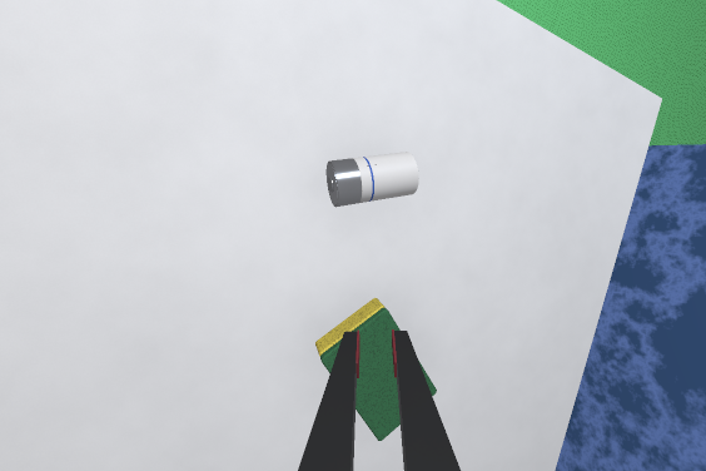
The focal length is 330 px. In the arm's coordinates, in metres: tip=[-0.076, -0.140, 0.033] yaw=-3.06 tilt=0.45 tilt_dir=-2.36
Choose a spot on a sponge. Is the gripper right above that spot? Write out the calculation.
Sponge: at (372, 366)
Spot straight below the gripper: (318, 255)
Gap right in the picture ~ 0.032 m
Gap up in the picture ~ -0.083 m
Picture right, in the arm's axes = (cos(yaw), sin(yaw)) = (cos(-3.06), sin(-3.06)) = (-0.997, -0.082)
Picture up, in the arm's axes = (-sin(yaw), cos(yaw)) = (0.082, -0.997)
Move = gap right * picture right + gap up * picture up = 0.032 * (-0.997, -0.082) + (-0.083) * (0.082, -0.997) = (-0.039, 0.080) m
Goal = tip + move = (-0.076, -0.140) + (-0.039, 0.080) = (-0.115, -0.060) m
Length of the move = sqrt((-0.039)**2 + 0.080**2) = 0.089 m
Lined up (within 0.02 m)? 0.089 >= 0.02, so no
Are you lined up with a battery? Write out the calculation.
Battery: at (372, 178)
Spot straight below the gripper: (318, 255)
Gap right in the picture ~ 0.033 m
Gap up in the picture ~ 0.060 m
Picture right, in the arm's axes = (cos(yaw), sin(yaw)) = (cos(-3.06), sin(-3.06)) = (-0.997, -0.082)
Picture up, in the arm's axes = (-sin(yaw), cos(yaw)) = (0.082, -0.997)
Move = gap right * picture right + gap up * picture up = 0.033 * (-0.997, -0.082) + 0.060 * (0.082, -0.997) = (-0.028, -0.063) m
Goal = tip + move = (-0.076, -0.140) + (-0.028, -0.063) = (-0.104, -0.203) m
Length of the move = sqrt((-0.028)**2 + (-0.063)**2) = 0.069 m
Lined up (within 0.02 m)? 0.069 >= 0.02, so no
